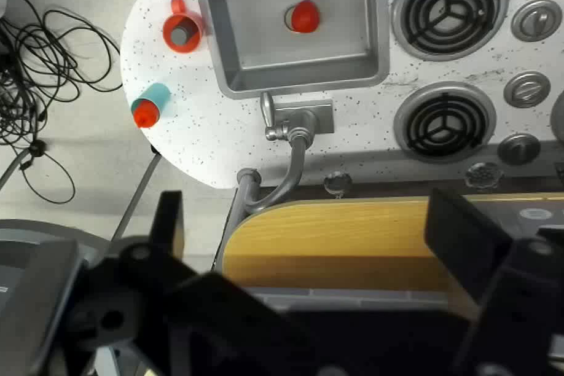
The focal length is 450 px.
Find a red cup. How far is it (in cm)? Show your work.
Location: (184, 23)
Edge pixels: (166, 20), (201, 32)
Size in the image = sqrt((201 - 166)^2 + (32 - 20)^2) = 37 px
True size ≈ 5.3 cm
Depth = focal length * true size / size in the image = 450 * 5.3 / 37 = 64.5 cm
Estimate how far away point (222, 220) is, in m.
1.649
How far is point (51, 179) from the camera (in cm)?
172.6
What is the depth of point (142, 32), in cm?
68.9
